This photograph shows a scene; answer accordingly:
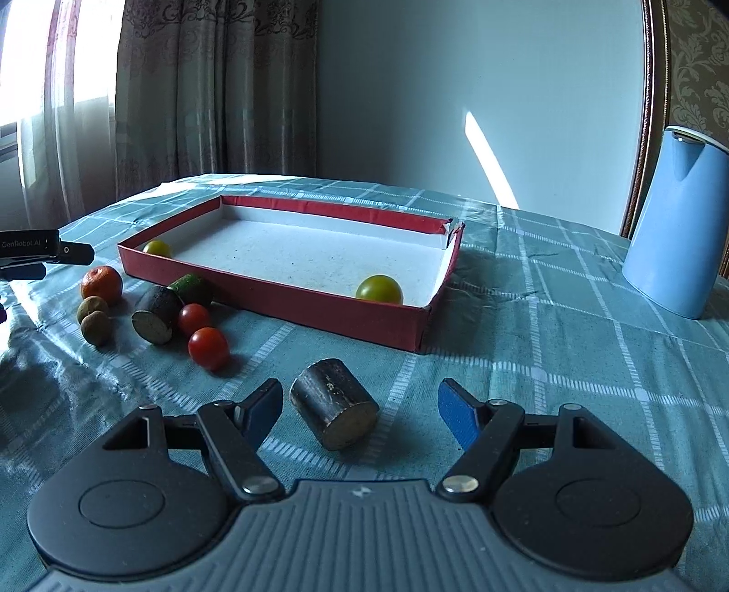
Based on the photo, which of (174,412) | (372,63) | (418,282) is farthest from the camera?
(372,63)

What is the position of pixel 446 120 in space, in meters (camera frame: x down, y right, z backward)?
(-0.626, 0.292, -1.028)

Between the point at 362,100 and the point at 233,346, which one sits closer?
the point at 233,346

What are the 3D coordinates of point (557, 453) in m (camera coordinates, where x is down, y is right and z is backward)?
(0.034, 0.044, -0.062)

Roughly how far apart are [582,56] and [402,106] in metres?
0.676

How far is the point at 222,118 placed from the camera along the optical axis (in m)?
0.993

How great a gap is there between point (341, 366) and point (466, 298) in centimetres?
16.4

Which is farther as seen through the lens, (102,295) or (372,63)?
(372,63)

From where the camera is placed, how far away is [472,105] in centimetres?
95.1

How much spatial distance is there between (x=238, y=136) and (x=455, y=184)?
78.6 centimetres

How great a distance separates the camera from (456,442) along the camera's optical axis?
164 mm

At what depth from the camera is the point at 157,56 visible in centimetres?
71.2

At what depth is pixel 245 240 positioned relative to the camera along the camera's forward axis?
1.244ft

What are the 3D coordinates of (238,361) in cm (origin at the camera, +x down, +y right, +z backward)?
(3.8, -8.1, -21.2)

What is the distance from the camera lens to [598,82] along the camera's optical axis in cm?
65.9

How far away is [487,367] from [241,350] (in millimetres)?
167

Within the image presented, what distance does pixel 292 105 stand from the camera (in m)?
1.217

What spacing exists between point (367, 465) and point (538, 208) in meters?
1.065

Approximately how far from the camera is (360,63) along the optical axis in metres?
1.091

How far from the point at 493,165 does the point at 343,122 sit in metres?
0.633

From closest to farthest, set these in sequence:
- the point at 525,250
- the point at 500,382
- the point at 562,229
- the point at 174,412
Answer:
the point at 174,412 → the point at 500,382 → the point at 525,250 → the point at 562,229

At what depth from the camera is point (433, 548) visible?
41mm

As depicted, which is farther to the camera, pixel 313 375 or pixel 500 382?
pixel 500 382
